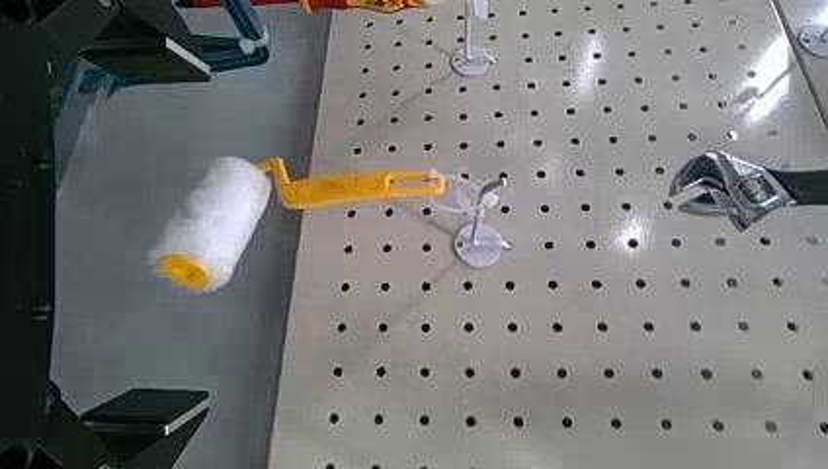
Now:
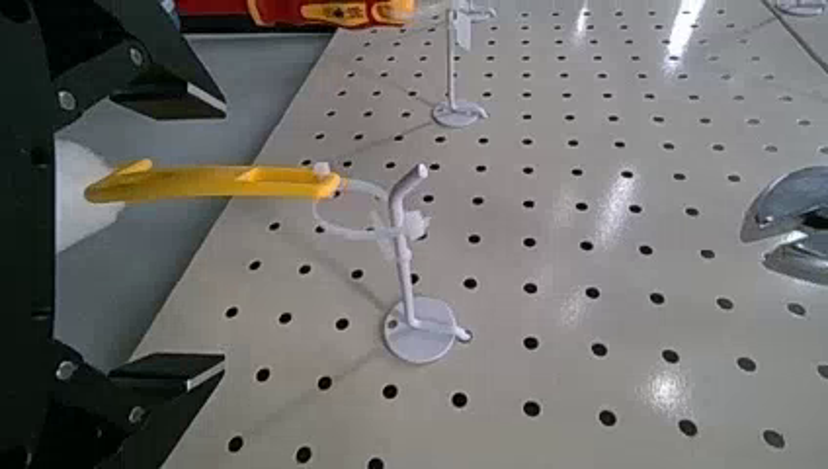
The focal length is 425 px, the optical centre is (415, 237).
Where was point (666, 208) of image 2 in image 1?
[635, 137]
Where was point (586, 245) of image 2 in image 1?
[580, 172]
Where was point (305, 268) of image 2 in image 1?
[389, 212]
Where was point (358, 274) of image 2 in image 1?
[427, 211]
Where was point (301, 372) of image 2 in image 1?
[409, 282]
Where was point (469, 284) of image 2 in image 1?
[504, 210]
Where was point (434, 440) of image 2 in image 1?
[499, 309]
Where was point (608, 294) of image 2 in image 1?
[595, 207]
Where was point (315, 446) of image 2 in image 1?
[431, 322]
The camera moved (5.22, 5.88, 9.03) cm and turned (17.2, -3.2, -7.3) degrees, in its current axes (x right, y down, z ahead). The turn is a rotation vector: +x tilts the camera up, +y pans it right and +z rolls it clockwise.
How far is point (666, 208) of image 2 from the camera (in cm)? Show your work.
Same point in image 1: (635, 137)
Lens distortion: small
Without the rotation = (635, 137) rotated by (-17.2, 3.2, 7.3) degrees = (665, 296)
Parallax in y = 296 - 208 = 88 px
Pixels from centre = 296 - 237 = 59 px
Depth = (focal length * move down - pixels from centre * move ahead) / parallax = (425 * 5.88 - 59 * 9.03) / 88 = (2499 - 532.77) / 88 = 1966.23 / 88 = 22.3 cm
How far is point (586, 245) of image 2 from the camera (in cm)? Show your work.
Same point in image 1: (580, 172)
Lens distortion: small
Without the rotation = (580, 172) rotated by (-17.2, 3.2, 7.3) degrees = (608, 324)
Parallax in y = 324 - 245 = 79 px
Pixels from centre = 324 - 237 = 87 px
Depth = (focal length * move down - pixels from centre * move ahead) / parallax = (425 * 5.88 - 87 * 9.03) / 79 = (2499 - 785.61) / 79 = 1713.39 / 79 = 21.7 cm
